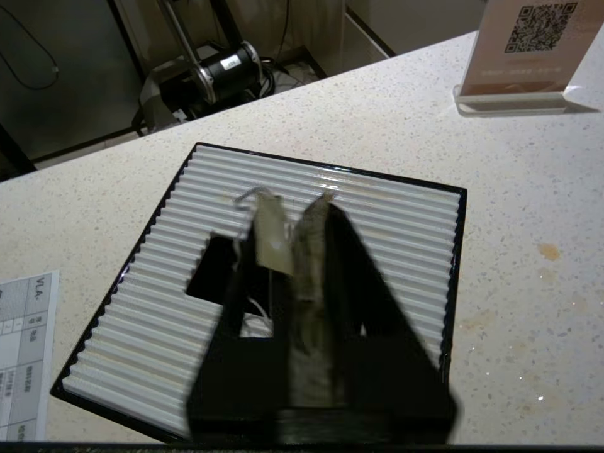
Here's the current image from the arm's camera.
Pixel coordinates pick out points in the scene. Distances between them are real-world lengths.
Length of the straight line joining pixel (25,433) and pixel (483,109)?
Approximately 0.482 meters.
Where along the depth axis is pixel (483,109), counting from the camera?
Approximately 0.428 meters.
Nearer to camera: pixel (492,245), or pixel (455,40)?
Pixel (492,245).
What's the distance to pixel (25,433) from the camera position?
Approximately 0.262 meters.
